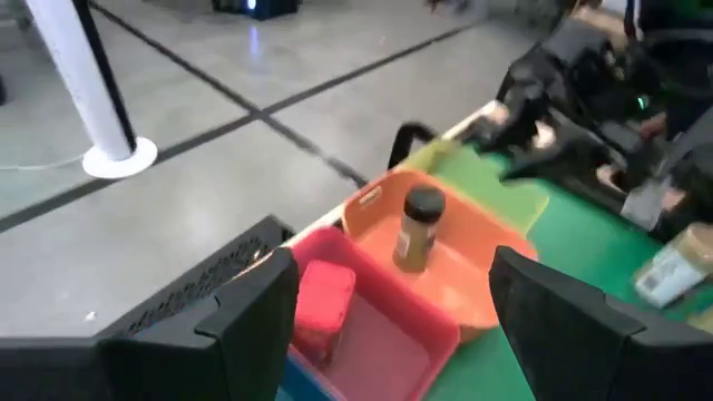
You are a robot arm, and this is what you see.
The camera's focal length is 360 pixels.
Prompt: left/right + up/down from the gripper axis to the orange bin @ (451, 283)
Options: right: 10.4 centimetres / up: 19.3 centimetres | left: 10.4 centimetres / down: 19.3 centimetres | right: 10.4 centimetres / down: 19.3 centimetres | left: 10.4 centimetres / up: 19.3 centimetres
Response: right: 10.4 centimetres / down: 19.3 centimetres

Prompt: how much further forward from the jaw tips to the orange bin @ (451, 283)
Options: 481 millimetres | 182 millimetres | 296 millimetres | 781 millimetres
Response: 296 millimetres

